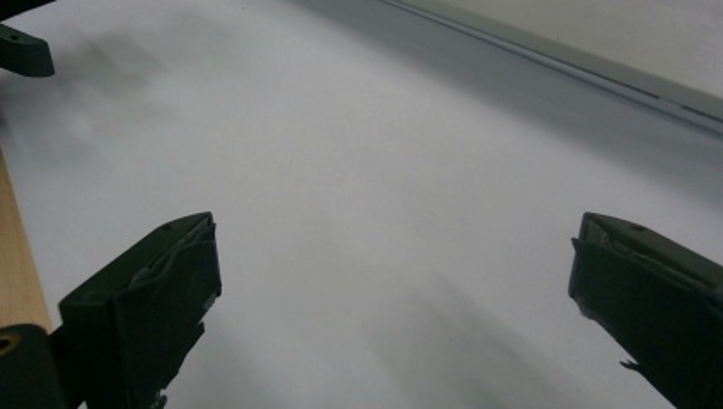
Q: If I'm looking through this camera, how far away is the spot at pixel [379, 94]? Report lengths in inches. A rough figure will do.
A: 9 inches
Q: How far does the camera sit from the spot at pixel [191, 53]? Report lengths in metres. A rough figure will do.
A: 0.27 metres
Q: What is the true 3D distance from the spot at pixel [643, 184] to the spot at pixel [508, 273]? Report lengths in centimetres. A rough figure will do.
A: 7 centimetres
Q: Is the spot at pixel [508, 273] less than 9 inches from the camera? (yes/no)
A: yes
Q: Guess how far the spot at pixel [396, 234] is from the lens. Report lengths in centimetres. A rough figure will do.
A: 16 centimetres
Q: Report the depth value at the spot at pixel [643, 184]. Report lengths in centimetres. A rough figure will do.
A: 16 centimetres
